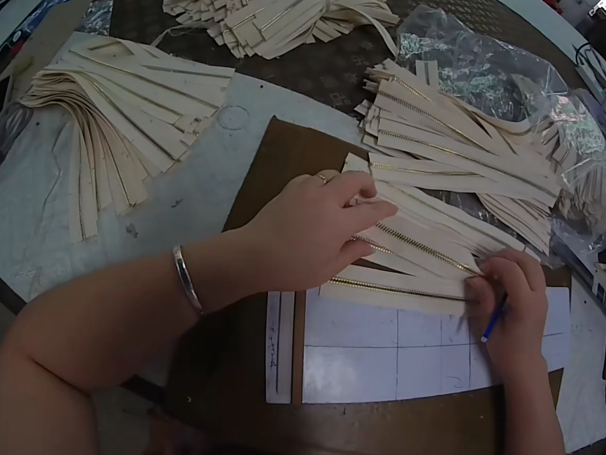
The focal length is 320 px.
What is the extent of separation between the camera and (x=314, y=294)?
268 mm

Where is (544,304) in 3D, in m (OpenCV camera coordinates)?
(0.236, 0.073, 0.235)

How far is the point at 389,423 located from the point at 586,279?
38.7 cm

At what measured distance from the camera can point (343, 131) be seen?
13.68 inches

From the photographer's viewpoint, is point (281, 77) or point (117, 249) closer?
point (117, 249)

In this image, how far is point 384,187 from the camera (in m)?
0.313

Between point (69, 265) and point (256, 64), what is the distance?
1.041 feet

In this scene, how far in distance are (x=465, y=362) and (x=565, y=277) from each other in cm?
23.4

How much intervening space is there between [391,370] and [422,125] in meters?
0.269

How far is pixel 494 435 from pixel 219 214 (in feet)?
1.259

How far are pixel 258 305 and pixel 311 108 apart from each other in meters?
0.228

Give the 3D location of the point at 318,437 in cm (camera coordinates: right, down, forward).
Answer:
(1.3, 18.3, 23.1)

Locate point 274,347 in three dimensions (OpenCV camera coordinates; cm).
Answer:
(-2.3, 9.8, 24.6)

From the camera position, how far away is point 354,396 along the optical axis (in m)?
0.243

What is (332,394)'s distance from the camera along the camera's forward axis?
241mm

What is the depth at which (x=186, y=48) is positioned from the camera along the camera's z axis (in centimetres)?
34.9

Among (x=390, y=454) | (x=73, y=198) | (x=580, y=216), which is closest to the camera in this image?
(x=390, y=454)

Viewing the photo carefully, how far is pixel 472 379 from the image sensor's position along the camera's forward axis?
26.4 centimetres

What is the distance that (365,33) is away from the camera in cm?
42.8

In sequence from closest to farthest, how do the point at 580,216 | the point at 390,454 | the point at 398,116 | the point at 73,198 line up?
the point at 390,454, the point at 73,198, the point at 398,116, the point at 580,216

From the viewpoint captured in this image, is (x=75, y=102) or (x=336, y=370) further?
(x=75, y=102)

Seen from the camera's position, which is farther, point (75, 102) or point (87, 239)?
point (75, 102)

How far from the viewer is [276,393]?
0.231 metres
